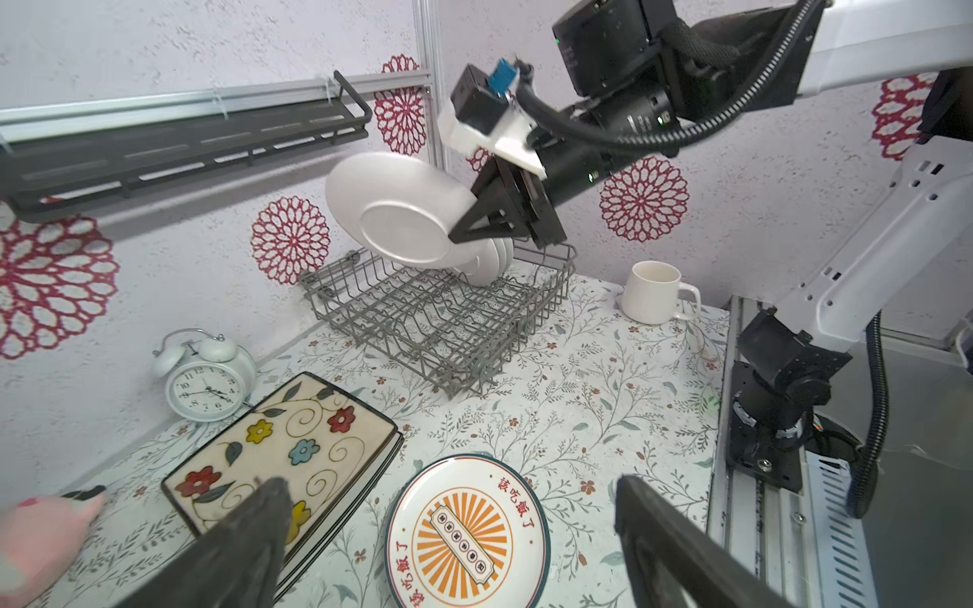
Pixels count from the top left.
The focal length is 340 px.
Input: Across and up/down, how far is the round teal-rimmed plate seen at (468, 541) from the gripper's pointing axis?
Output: Right 1.5 centimetres, then down 30.5 centimetres
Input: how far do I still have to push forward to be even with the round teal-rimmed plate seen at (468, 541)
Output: Approx. 16.4 centimetres
